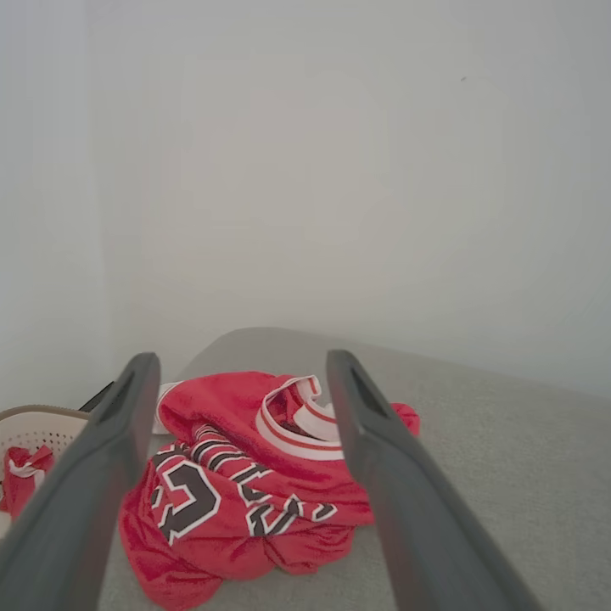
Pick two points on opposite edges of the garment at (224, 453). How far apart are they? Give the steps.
Actual span ≈ 14.6 cm
Endpoints: (201, 377), (262, 575)
Span in the image = √((262 − 201)² + (575 − 377)²) = 207 px
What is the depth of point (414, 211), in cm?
58.3
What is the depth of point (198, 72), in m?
0.593
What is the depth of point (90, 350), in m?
0.834
